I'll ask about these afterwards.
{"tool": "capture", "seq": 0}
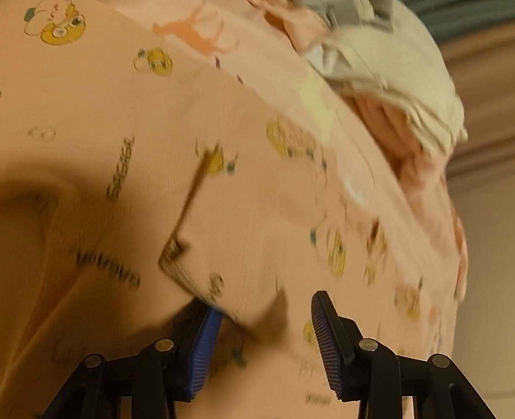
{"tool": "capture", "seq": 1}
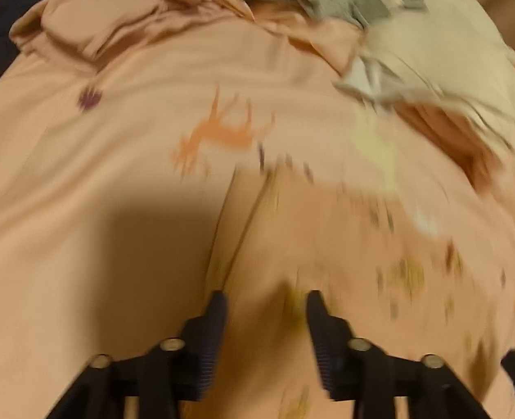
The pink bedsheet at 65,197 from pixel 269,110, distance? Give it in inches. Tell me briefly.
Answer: Roughly 6.5 inches in a straight line.
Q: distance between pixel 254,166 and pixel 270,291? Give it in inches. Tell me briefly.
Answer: approx 3.6 inches
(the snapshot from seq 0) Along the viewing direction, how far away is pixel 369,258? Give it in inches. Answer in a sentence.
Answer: It's roughly 9.4 inches from the lens.
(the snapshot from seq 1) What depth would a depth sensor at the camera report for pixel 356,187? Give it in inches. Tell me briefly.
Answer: Roughly 8.2 inches from the viewpoint.
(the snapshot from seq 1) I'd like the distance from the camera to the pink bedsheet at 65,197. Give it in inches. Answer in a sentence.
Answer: The camera is 5.1 inches from the pink bedsheet at 65,197.
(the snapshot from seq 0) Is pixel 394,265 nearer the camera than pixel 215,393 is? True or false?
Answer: False.
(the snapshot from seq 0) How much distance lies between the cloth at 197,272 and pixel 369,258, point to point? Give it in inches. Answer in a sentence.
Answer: I'd say 7.7 inches.
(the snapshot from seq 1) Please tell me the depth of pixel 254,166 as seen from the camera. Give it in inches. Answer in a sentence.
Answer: It's about 7.3 inches away.
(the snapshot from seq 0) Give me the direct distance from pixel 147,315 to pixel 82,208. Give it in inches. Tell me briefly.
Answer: Approximately 1.9 inches.
